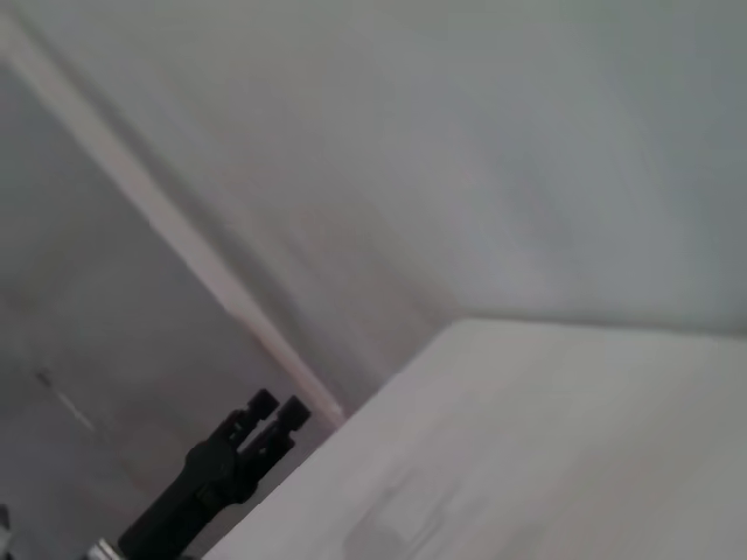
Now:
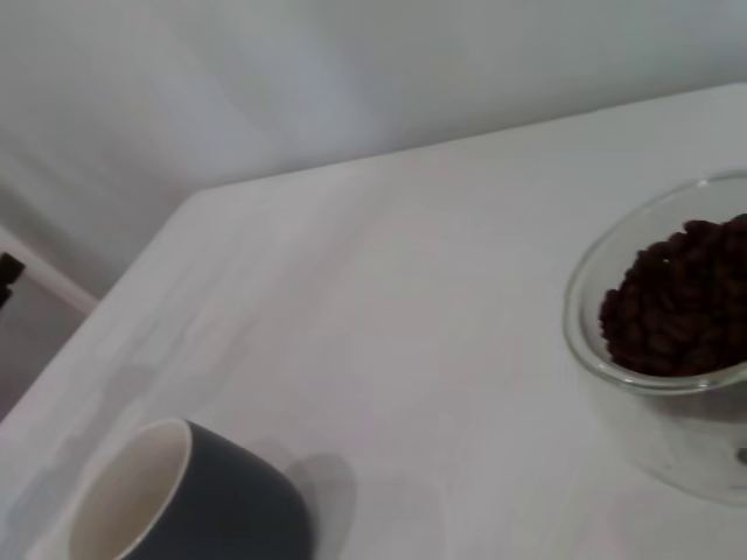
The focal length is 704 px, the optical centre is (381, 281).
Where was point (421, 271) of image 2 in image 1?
out of view
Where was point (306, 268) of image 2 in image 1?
[612, 462]
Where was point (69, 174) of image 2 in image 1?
[337, 272]
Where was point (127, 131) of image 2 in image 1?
[411, 247]
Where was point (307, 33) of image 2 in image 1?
[667, 192]
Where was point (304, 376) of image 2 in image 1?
out of view
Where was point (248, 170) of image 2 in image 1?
[531, 312]
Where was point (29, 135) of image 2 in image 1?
[312, 232]
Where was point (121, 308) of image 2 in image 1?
[371, 430]
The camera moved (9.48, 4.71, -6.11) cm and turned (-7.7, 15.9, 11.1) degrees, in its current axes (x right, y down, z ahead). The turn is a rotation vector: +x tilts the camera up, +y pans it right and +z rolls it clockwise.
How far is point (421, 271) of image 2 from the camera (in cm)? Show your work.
Same point in image 1: out of view, so can't triangulate
Estimated depth ≈ 48.6 cm
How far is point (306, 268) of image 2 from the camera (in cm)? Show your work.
Same point in image 1: (612, 462)
Lens distortion: small
Corrected for the turn = (612, 462) rotated by (7.7, -15.9, -11.1) degrees = (426, 331)
Shift in x = 426 - 306 = 120 px
Pixels from centre = 426 - 381 = 45 px
Depth = (focal length · move right - pixels from centre · move ahead) / shift = (704 · 9.48 - 45 · (-6.11)) / 120 = (6673.92 - (-274.95)) / 120 = 6948.87 / 120 = 57.9 cm
